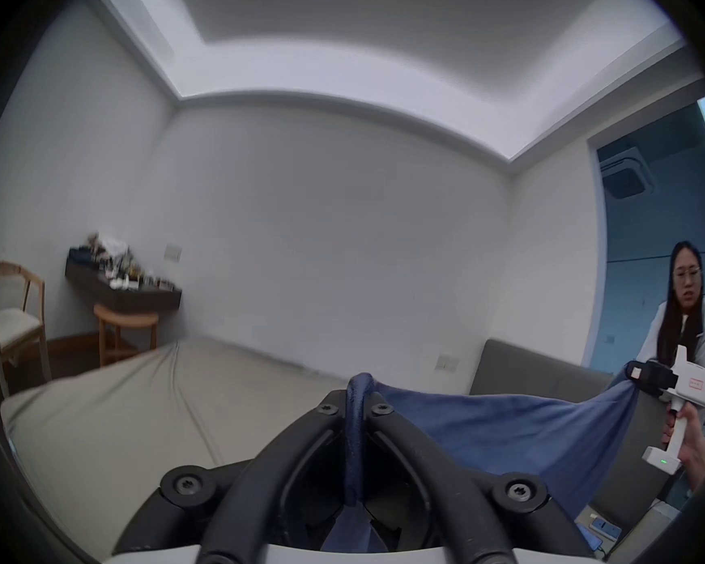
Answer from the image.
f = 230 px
Tell me which of the point at (300, 382) and the point at (195, 293) is more distant from the lens. Answer: The point at (195, 293)
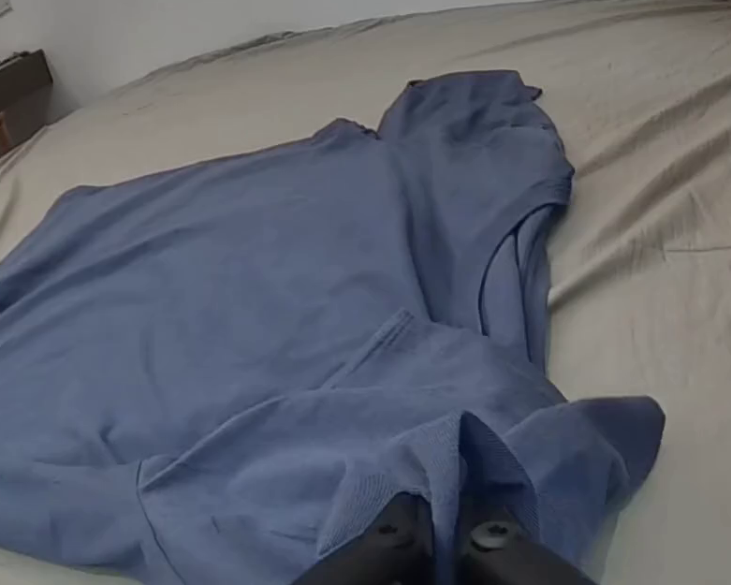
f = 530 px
Tell me which of the point at (126, 244) and the point at (20, 528) is more distant from the lens. Answer: The point at (126, 244)
